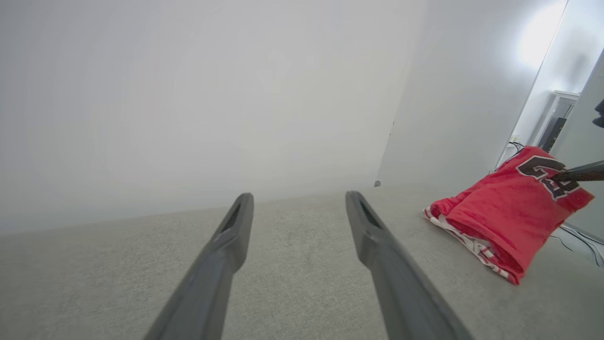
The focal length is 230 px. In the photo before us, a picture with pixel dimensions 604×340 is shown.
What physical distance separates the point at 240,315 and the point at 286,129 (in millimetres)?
408

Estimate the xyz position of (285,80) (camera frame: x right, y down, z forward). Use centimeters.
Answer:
(-3.5, -17.7, 50.3)

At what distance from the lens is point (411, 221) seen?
1.243 ft

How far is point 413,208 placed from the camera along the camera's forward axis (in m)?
0.42

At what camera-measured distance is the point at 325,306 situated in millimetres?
227

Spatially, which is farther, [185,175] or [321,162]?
[321,162]

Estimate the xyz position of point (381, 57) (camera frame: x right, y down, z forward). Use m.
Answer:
(0.204, -0.265, 0.588)

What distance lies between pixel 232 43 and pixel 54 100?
0.30m

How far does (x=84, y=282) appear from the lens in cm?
22.9

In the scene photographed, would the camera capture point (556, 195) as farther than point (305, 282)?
Yes

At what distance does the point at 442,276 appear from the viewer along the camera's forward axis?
27.5 cm

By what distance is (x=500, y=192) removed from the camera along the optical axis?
1.159 feet

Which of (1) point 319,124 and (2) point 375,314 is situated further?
(1) point 319,124

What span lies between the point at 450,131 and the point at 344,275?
2.723 ft

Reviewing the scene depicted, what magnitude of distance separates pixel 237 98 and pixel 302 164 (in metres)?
0.24

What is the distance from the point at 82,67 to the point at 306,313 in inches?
18.72

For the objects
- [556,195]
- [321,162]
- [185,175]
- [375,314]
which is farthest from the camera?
[321,162]

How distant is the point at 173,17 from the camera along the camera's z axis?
0.37m

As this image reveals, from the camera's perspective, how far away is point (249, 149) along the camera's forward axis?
532 mm

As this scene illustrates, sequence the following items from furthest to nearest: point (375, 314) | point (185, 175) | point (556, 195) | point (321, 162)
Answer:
point (321, 162) > point (185, 175) > point (556, 195) > point (375, 314)

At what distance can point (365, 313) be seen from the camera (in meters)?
0.22

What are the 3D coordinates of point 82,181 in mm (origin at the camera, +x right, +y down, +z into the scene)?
(-401, 37, 407)

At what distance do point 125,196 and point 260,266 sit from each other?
1.172ft
